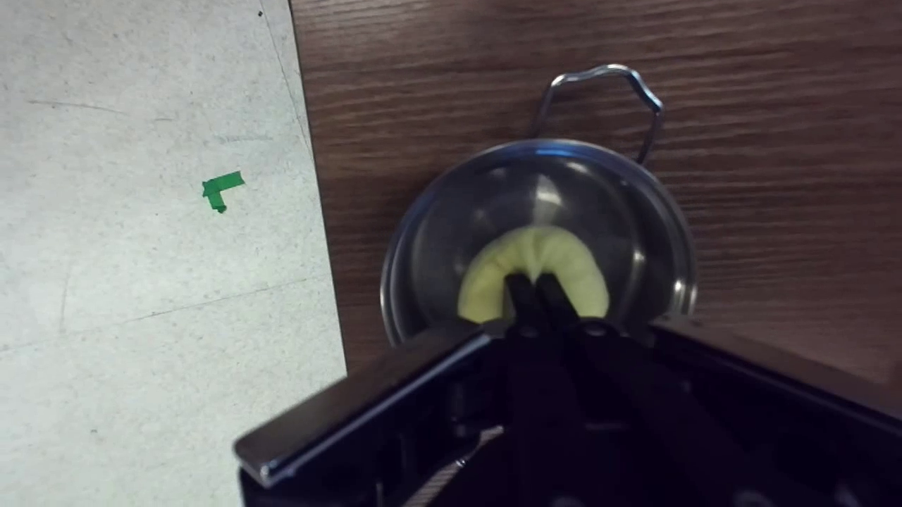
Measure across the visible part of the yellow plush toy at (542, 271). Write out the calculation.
Actual span ≈ 4.4 cm
Opposite edges: (463, 276), (600, 269)
Apparent span = √((600 - 463)² + (276 - 269)²) = 137 px
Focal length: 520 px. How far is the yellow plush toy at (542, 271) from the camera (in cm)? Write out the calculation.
Depth = focal length · actual span / apparent span = 520 · 4.4 / 137 = 16.7 cm
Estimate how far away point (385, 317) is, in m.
0.180
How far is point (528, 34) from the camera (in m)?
0.164
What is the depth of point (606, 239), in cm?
17.8
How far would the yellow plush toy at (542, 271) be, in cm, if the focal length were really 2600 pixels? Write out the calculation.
Depth = focal length · actual span / apparent span = 2600 · 4.4 / 137 = 83.5 cm
